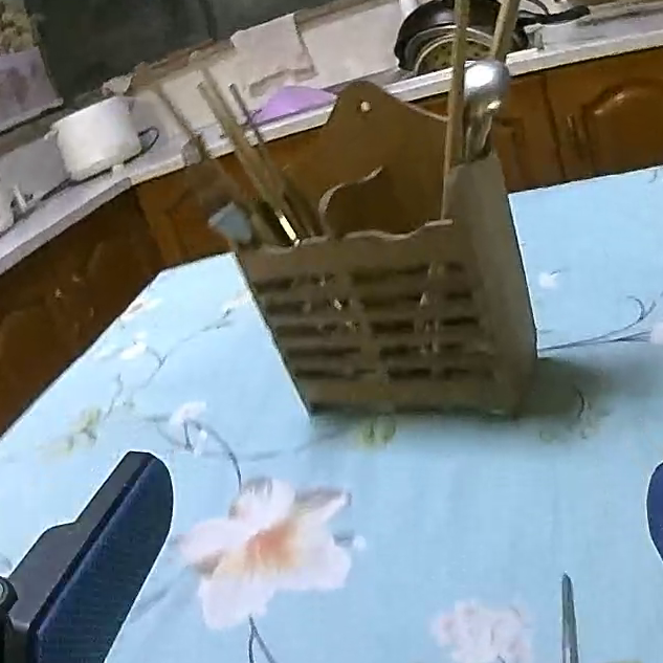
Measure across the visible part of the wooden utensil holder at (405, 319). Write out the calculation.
Real span ≈ 18.1 cm
Edges: (384, 409), (388, 94)
Span in the image = sqrt((388 - 384)^2 + (409 - 94)^2) = 315 px
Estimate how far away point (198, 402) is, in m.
0.455
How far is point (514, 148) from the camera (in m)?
1.352
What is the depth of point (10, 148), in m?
1.808
